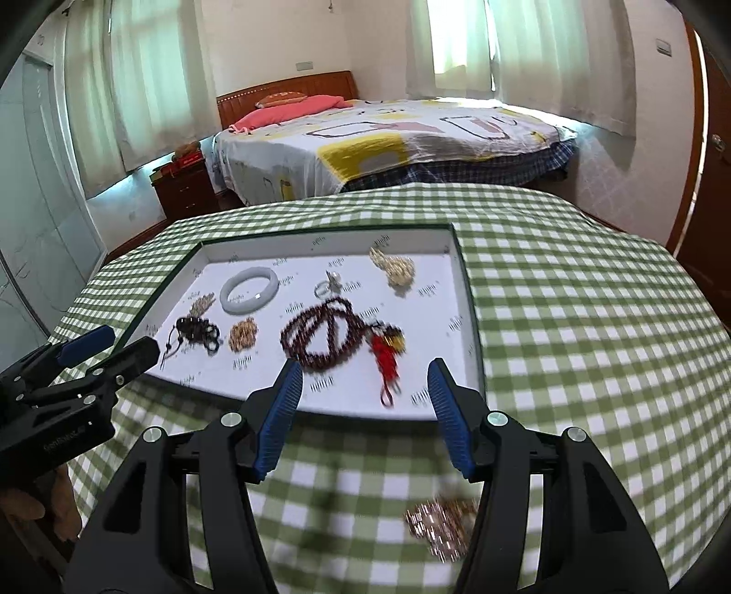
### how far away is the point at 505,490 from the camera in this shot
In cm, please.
about 4.8 cm

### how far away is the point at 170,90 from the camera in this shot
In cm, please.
about 140.4 cm

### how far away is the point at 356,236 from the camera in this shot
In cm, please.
about 30.7 cm

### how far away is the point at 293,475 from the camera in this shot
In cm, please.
about 14.8 cm

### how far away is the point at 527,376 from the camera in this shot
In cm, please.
about 17.8 cm

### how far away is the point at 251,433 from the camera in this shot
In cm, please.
about 7.1 cm

